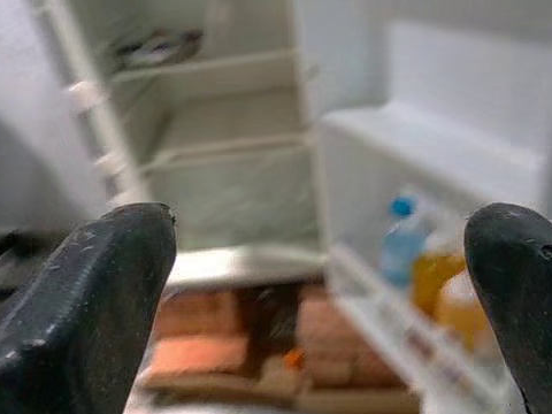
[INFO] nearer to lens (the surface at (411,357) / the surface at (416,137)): The surface at (416,137)
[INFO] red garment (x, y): Not in frame
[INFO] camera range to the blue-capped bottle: 24 inches
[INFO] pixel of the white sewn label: Can't see any white sewn label
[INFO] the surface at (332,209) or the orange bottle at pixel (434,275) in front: The orange bottle at pixel (434,275)
